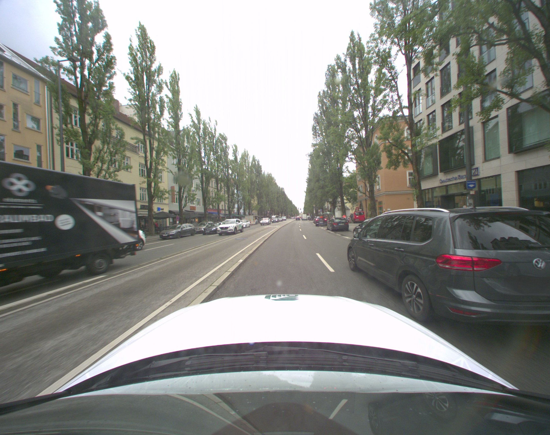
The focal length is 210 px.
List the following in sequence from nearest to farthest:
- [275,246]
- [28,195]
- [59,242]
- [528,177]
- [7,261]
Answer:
[7,261], [28,195], [59,242], [275,246], [528,177]

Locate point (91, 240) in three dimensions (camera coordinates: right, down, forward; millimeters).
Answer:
(-5925, 755, 6522)

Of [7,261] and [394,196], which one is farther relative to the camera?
[394,196]

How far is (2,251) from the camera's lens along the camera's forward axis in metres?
4.58

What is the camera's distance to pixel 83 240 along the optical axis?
6.29 m

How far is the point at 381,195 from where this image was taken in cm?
3630

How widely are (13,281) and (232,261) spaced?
5.30 metres

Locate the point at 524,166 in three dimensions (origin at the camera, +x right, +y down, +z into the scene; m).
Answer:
(16.23, -3.24, 13.58)

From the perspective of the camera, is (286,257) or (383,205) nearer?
(286,257)

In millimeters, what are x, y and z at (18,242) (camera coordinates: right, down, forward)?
(-6044, 601, 4779)

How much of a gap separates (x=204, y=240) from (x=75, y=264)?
376 inches

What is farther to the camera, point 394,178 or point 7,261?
point 394,178

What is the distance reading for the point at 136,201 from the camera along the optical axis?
8.52 meters

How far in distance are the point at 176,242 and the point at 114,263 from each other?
985 centimetres

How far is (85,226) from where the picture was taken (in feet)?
21.0

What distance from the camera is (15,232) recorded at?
476 cm

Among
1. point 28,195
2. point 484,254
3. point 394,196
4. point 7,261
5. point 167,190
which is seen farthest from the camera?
point 394,196

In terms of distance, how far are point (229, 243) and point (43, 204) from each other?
789 cm

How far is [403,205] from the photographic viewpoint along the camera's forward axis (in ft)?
111

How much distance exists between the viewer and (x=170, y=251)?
441 inches

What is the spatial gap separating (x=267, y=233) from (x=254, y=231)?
531cm

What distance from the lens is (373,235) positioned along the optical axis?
4719 mm

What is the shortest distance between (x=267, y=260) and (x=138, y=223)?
5709 mm
